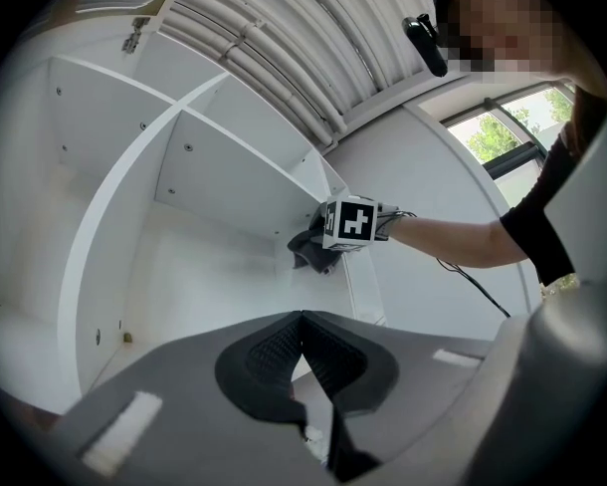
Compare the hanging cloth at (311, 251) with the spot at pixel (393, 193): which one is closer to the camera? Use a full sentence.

Of the hanging cloth at (311, 251) and the spot at pixel (393, 193), the shallower in depth is the hanging cloth at (311, 251).

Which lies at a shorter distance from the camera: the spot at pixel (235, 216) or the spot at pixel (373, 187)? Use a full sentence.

Depth-wise, of the spot at pixel (235, 216) and the spot at pixel (373, 187), the nearer is the spot at pixel (235, 216).

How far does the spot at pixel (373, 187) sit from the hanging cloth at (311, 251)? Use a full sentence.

The segment joining the hanging cloth at (311, 251) and the spot at pixel (373, 187) has a length of 94.9 centimetres.

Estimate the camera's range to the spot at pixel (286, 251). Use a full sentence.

The image puts the spot at pixel (286, 251) at a depth of 49.2 centimetres.

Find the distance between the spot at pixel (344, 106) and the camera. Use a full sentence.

The camera is separated from the spot at pixel (344, 106) by 116.8 centimetres.

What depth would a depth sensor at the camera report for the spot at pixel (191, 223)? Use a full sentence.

The camera depth at the spot at pixel (191, 223) is 32.5 centimetres.

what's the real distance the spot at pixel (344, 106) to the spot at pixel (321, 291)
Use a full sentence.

The segment joining the spot at pixel (344, 106) and the spot at pixel (321, 291) has a length of 174.3 centimetres.

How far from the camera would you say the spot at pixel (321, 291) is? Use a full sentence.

In this image, the depth of the spot at pixel (321, 291) is roughly 37.1 centimetres.

